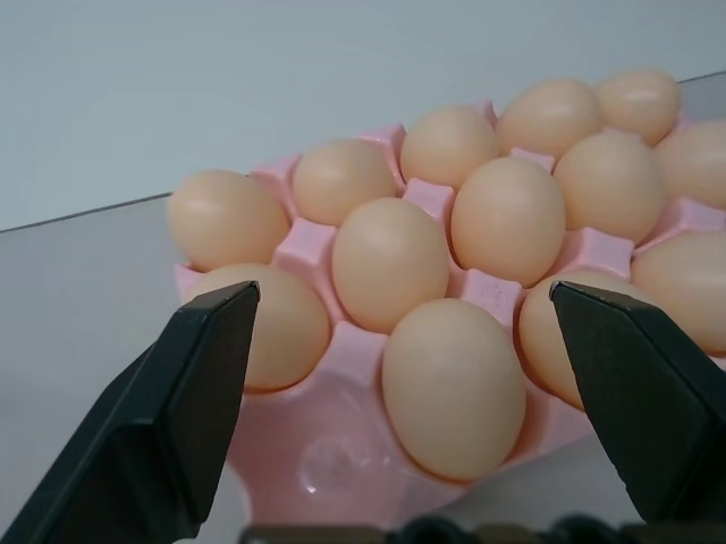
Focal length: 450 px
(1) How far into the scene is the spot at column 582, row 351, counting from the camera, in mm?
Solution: ~91 millimetres.
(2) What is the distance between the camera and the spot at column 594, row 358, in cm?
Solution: ~8.7 centimetres.
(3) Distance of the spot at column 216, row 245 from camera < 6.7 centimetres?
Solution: No.
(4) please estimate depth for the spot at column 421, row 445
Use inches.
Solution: ~4.7 inches.
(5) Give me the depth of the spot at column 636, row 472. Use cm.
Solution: ~7.3 centimetres.
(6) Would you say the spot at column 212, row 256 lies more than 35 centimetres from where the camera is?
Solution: No.
